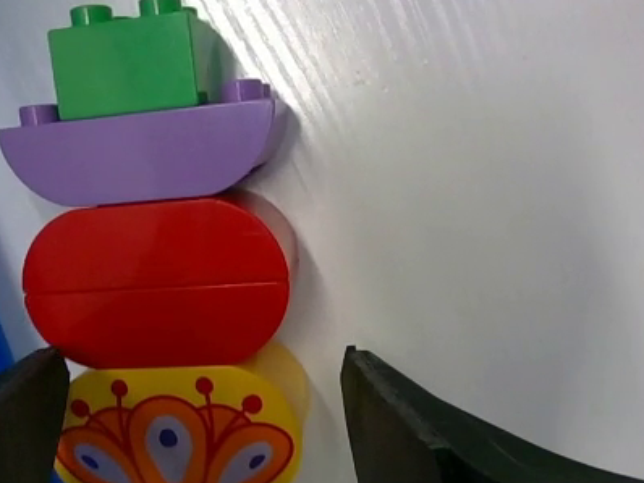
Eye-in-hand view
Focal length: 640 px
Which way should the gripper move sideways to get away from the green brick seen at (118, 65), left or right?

right

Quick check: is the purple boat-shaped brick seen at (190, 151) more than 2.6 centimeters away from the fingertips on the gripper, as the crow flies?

Yes.

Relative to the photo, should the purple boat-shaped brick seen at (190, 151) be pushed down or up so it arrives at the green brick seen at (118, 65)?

up

